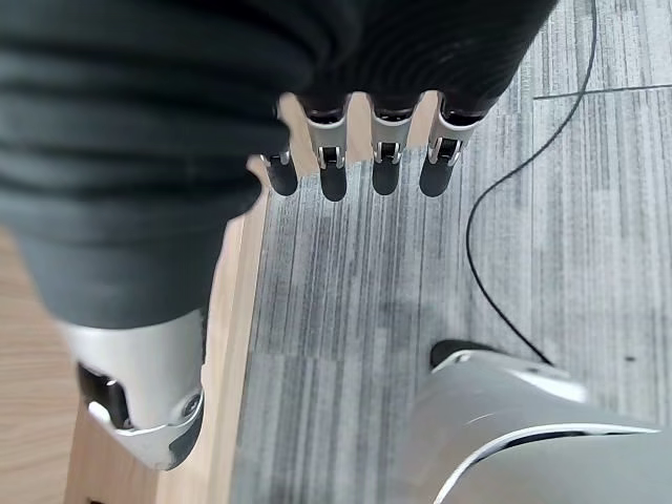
* **depth of point column 624, row 442 (mm):** 121
* **point column 525, row 75 depth (from camera) (mm):** 606
* **point column 396, row 271 camera distance (mm):** 617
* **lens-to-point column 231, row 376 distance (mm):** 637
* **depth at point column 361, row 337 (mm):** 616
* **farther item, point column 299, row 347 vs point column 485, row 411:** point column 299, row 347
* **dist point column 485, row 411 to point column 624, row 442 (mm):** 66
